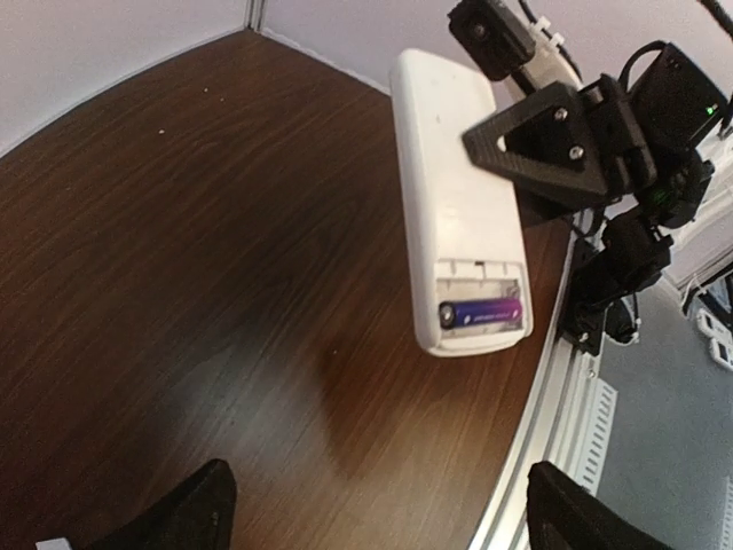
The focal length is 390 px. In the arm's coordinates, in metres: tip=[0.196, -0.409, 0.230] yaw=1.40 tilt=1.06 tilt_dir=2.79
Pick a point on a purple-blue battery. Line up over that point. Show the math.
Purple-blue battery: pixel (499, 309)
Where the gripper would land: (294, 505)
Offset right in the picture ≈ 0.049 m
Offset up in the picture ≈ 0.066 m
Picture right, in the arm's axes = (cos(yaw), sin(yaw)) = (cos(1.40), sin(1.40)) = (0.170, 0.985)
Picture up, in the arm's axes = (-sin(yaw), cos(yaw)) = (-0.985, 0.170)
Move = offset right * picture right + offset up * picture up = 0.049 * (0.170, 0.985) + 0.066 * (-0.985, 0.170) = (-0.057, 0.059) m
Target = tip + move = (0.196, -0.409) + (-0.057, 0.059) = (0.139, -0.350) m
Length of the move = sqrt((-0.057)^2 + 0.059^2) = 0.082 m
Lined up before moving (within 0.02 m)? 0.082 >= 0.02, so no
